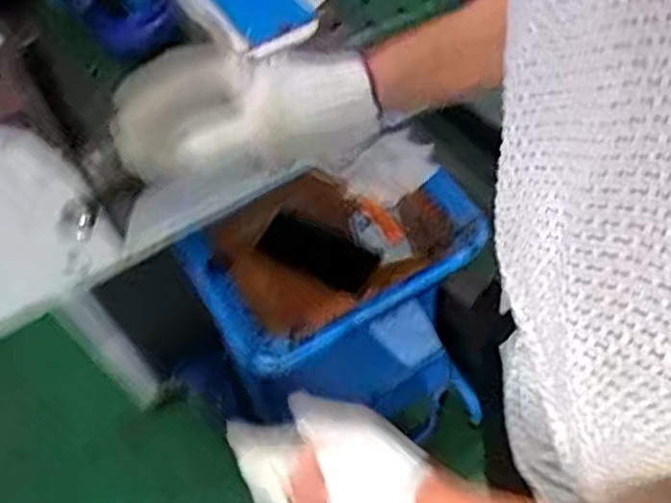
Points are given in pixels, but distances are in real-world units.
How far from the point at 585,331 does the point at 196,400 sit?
131.5 cm

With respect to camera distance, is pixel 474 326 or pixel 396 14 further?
pixel 474 326

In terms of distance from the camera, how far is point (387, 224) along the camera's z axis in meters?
0.92

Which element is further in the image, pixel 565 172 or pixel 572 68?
pixel 565 172

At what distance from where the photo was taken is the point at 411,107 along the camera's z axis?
0.49 m

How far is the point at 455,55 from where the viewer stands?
1.622 feet

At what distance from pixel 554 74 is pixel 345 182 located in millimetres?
642

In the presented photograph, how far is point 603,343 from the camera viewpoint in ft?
1.05

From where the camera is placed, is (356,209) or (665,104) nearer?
(665,104)

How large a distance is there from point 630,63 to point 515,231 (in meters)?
0.14

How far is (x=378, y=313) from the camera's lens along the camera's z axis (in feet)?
2.93

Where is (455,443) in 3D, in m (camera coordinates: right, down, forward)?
(0.231, 0.372, 1.334)

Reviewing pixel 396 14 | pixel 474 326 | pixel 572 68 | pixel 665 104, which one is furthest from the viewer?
pixel 474 326

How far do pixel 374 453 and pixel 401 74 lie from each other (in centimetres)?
26.5

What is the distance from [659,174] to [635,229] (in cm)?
2.9

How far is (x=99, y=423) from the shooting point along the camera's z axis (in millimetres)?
1353

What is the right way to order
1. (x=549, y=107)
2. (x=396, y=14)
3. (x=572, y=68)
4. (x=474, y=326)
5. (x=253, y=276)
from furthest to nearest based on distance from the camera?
(x=474, y=326), (x=253, y=276), (x=396, y=14), (x=549, y=107), (x=572, y=68)

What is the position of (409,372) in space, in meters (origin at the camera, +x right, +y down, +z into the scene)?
(0.135, 0.222, 1.263)

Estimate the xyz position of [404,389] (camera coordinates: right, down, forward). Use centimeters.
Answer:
(12.7, 25.4, 127.2)

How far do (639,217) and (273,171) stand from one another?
0.43 metres

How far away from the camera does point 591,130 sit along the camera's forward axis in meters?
0.30

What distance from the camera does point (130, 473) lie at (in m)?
1.48

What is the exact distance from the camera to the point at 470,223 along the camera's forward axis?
91.3 cm
